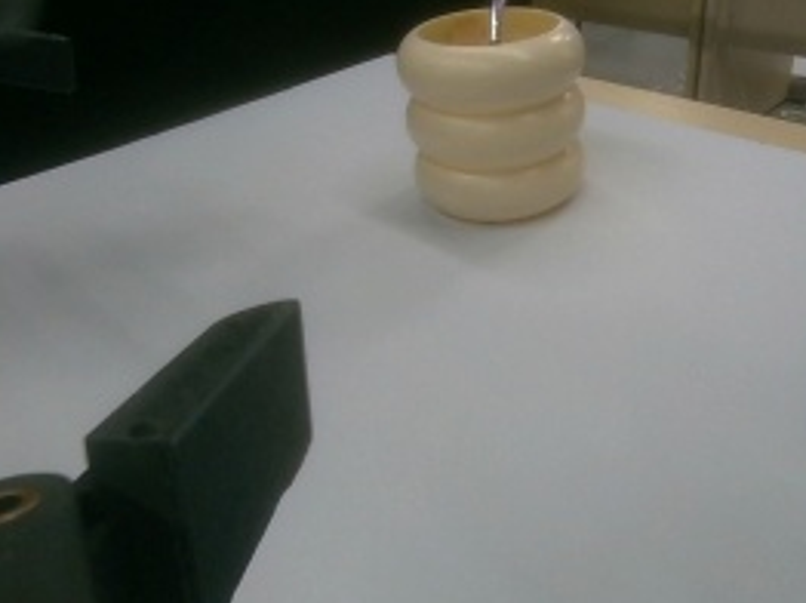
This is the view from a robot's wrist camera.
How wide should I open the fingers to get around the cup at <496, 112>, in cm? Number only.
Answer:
9.7
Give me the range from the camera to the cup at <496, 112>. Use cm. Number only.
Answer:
34.6
